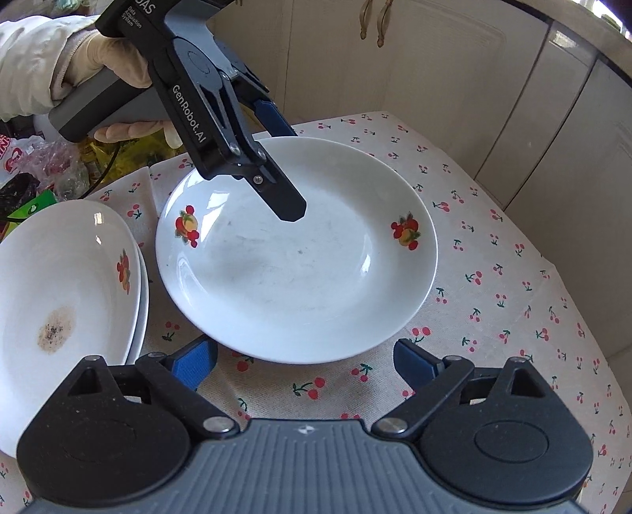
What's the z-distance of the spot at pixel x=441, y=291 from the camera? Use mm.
About 197 mm.

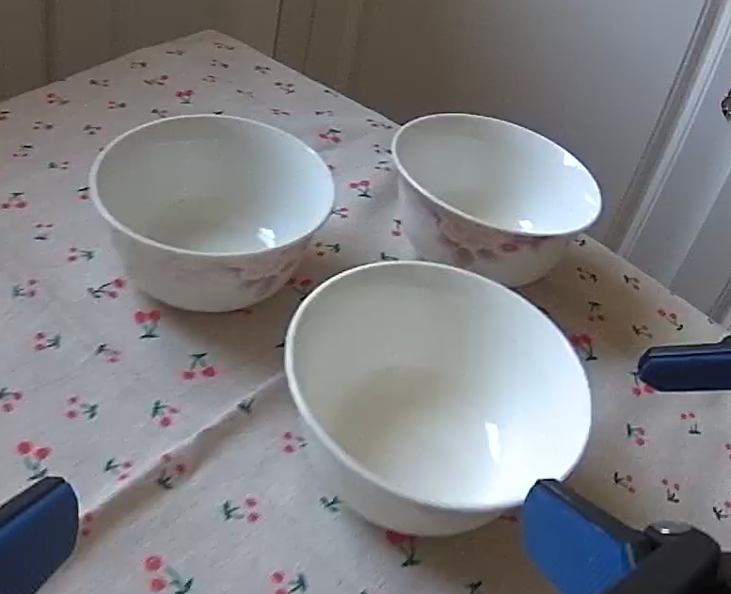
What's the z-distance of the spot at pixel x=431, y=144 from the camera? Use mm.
About 378 mm.

